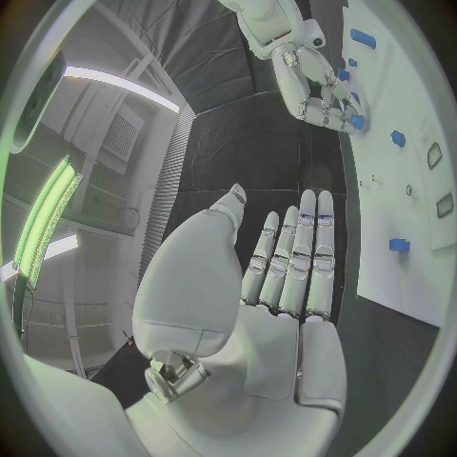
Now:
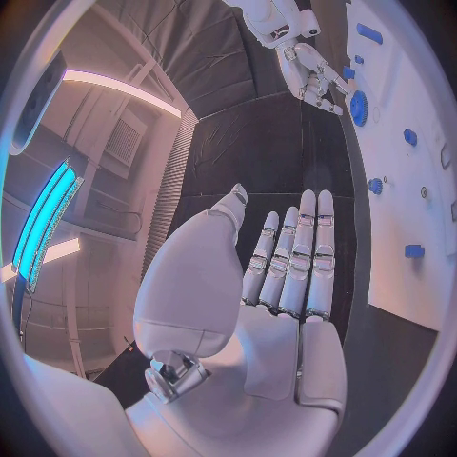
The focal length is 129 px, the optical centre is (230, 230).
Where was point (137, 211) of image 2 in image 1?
[134, 207]
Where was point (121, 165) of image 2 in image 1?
[118, 160]
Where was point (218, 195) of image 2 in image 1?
[216, 191]
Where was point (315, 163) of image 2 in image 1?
[311, 160]
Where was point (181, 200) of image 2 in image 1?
[178, 195]
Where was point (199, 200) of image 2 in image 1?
[197, 195]
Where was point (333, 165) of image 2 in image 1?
[329, 162]
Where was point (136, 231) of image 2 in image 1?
[134, 227]
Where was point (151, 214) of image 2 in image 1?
[149, 209]
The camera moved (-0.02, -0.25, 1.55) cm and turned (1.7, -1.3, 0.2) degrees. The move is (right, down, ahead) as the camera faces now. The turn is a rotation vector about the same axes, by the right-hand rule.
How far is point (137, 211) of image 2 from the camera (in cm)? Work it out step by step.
Match in image 1: (134, 207)
Lens distortion: too large to triangulate
Depth ≈ 148.0 cm
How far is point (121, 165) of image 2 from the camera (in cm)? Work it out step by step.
Match in image 1: (118, 160)
Lens distortion: too large to triangulate
Depth ≈ 140.4 cm
